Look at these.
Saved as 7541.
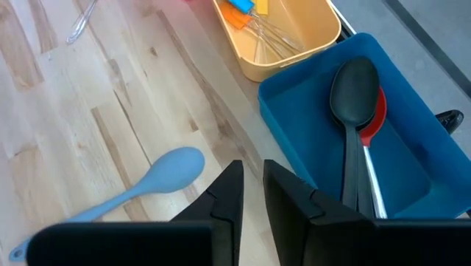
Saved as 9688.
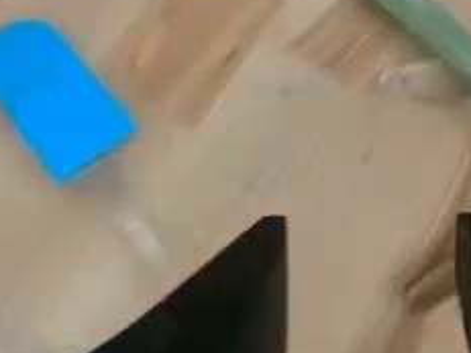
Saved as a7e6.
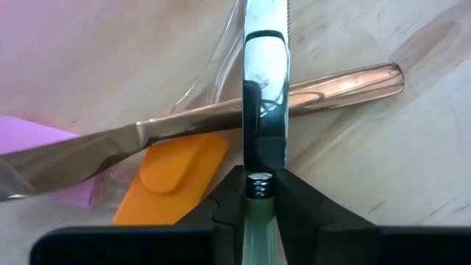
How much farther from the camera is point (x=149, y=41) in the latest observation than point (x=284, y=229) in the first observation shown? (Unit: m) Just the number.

0.032

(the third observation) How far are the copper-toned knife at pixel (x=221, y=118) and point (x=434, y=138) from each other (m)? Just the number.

0.098

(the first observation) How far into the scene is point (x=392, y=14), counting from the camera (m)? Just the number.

1.452

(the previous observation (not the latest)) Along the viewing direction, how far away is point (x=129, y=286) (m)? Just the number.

0.231

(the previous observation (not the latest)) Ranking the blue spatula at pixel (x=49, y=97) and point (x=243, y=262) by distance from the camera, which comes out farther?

blue spatula at pixel (x=49, y=97)

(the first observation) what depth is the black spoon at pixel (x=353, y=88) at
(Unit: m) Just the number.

0.338

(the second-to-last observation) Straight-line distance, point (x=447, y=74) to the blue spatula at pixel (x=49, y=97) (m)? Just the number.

0.152

